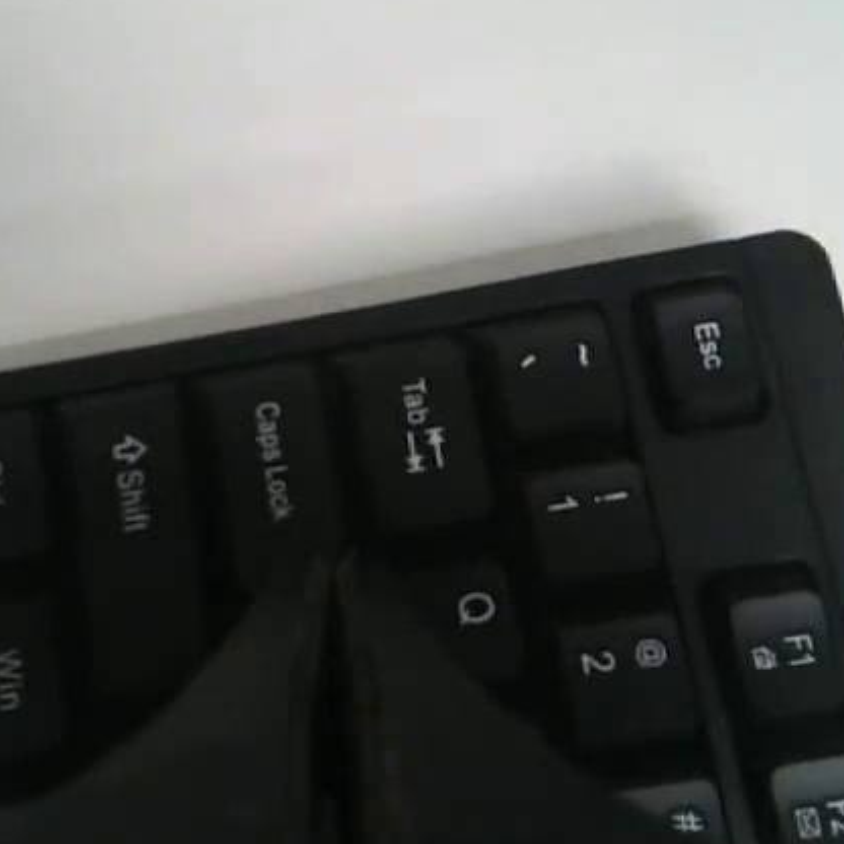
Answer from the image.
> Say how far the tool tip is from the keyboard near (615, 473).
4 centimeters
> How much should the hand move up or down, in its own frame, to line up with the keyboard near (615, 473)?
up by 2 centimeters
